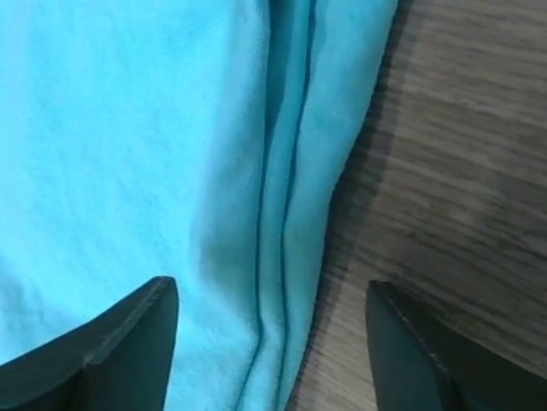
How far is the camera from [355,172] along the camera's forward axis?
0.152 meters

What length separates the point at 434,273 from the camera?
0.143 meters

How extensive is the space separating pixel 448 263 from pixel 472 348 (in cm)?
4.6

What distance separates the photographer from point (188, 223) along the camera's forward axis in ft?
0.538

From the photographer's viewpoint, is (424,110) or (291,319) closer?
(424,110)

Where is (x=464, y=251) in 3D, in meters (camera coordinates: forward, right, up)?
(0.138, 0.046, -0.011)

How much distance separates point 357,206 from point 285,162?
23 millimetres

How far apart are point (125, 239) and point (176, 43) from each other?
0.065 m

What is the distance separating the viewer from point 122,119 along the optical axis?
175 millimetres

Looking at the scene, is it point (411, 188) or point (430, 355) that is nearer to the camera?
point (430, 355)

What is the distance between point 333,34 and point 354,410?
0.338 ft

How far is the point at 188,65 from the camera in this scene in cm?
15.4

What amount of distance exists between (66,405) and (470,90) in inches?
4.16

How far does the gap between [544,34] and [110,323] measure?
106 mm

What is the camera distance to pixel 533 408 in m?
0.065

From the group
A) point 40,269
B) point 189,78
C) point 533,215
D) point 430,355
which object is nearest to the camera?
point 430,355

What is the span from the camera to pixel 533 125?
0.124 m

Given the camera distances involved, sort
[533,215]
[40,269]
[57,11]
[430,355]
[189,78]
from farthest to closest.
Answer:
[40,269]
[57,11]
[189,78]
[533,215]
[430,355]

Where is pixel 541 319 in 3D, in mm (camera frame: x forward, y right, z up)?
(129, 61, -26)

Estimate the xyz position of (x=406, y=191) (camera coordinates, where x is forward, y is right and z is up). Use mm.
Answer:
(144, 34, 3)

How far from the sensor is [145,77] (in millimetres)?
165

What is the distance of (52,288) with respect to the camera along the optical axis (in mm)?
211

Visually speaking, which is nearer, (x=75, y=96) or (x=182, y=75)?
(x=182, y=75)
